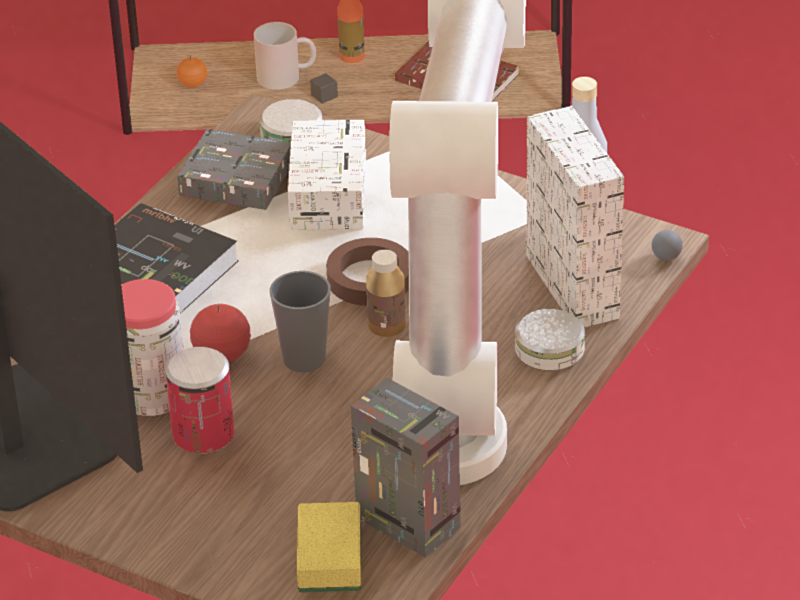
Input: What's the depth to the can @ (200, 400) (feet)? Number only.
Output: 10.3
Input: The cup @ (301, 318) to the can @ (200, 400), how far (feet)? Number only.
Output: 0.6
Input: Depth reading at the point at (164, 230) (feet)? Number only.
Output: 11.5
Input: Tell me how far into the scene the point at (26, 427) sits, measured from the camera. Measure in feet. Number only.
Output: 10.6
